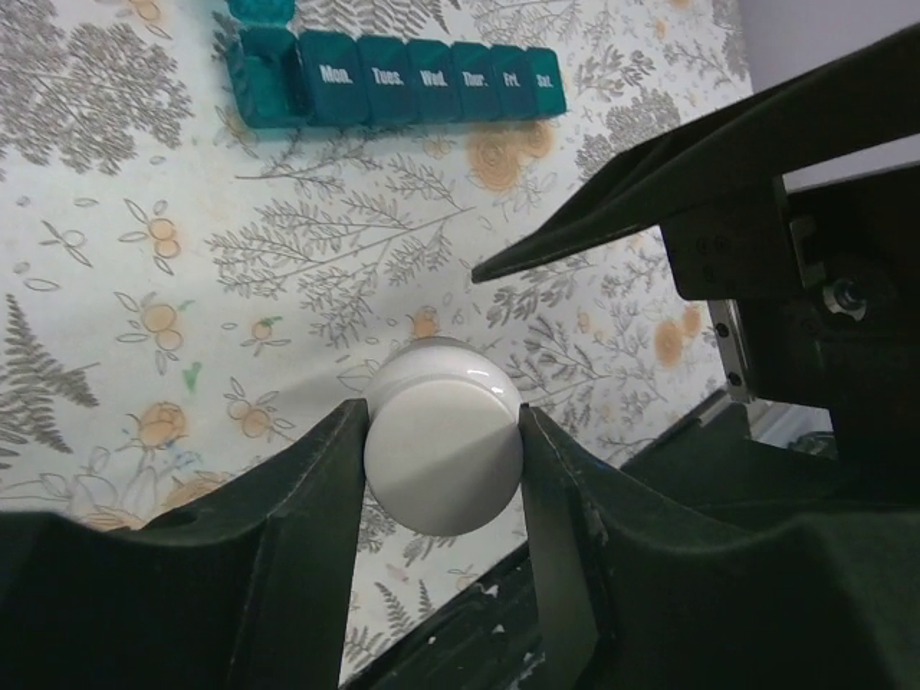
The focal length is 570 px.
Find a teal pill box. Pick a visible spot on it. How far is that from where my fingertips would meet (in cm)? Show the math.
Where the fingertips would meet: at (443, 418), depth ≈ 14.9 cm
Teal pill box: at (384, 58), depth ≈ 27.0 cm
Ahead = object depth - fingertip depth = 27.0 - 14.9 = 12.1 cm
Right of the fingertips ≈ -3.0 cm
Down from the fingertips ≈ -15.9 cm
Distance = √(ahead² + right² + down²) = √(12.1² + (-3.0)² + (-15.9)²) = 20.2 cm
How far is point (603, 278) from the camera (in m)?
0.41
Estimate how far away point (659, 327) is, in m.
0.45
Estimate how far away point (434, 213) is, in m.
0.32
